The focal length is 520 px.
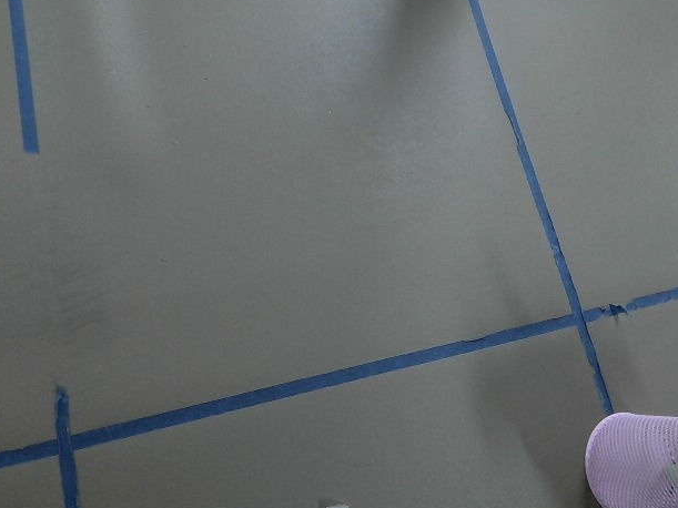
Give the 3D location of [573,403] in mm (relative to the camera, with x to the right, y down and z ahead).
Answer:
(190, 121, 418)

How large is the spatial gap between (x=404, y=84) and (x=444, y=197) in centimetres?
10.9

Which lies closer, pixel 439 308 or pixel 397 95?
pixel 439 308

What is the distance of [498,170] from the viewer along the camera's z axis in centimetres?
45.7

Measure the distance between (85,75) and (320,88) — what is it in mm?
184

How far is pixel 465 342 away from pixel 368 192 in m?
0.144

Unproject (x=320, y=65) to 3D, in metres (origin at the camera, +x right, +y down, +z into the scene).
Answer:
(-0.016, -0.162, 0.445)

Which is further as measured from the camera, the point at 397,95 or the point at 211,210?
the point at 397,95

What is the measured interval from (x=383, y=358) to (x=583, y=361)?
0.569 ft

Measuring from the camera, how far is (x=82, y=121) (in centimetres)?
39.0

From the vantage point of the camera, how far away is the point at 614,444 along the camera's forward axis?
1.280ft

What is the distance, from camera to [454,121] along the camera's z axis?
46.1 cm

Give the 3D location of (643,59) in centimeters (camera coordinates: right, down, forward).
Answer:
(31.4, -20.2, 52.8)

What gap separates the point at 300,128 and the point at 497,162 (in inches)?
7.01

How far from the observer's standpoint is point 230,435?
0.358m

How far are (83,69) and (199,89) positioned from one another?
0.286ft

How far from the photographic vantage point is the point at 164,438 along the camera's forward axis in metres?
0.349

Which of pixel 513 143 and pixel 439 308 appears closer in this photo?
pixel 439 308

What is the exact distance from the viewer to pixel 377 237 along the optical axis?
0.418 meters

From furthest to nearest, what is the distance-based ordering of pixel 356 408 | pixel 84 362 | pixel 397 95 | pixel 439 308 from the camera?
pixel 397 95 > pixel 439 308 > pixel 356 408 > pixel 84 362

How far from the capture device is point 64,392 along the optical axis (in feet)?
1.127

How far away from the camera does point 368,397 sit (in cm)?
38.5

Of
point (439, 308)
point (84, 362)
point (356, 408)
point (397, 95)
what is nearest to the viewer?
point (84, 362)
